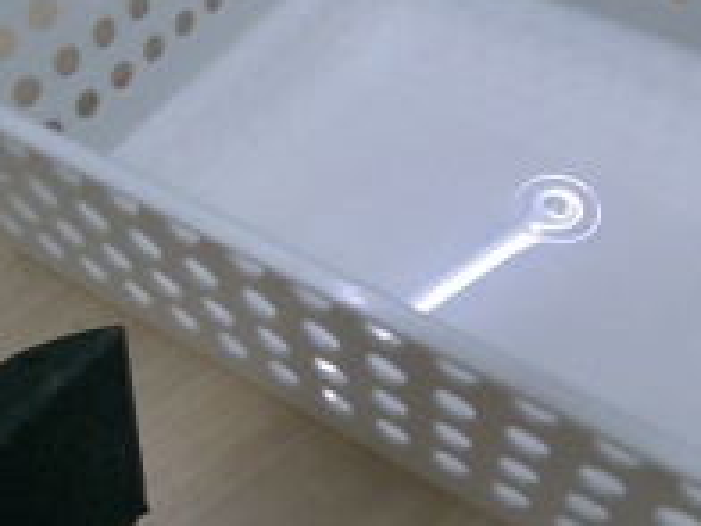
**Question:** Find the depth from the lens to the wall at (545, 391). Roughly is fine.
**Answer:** It's about 11 centimetres away.

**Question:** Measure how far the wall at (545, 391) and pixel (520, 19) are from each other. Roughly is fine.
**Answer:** 22 centimetres or so.

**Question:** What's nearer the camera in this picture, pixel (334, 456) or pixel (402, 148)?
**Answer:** Pixel (334, 456), by the look of it.

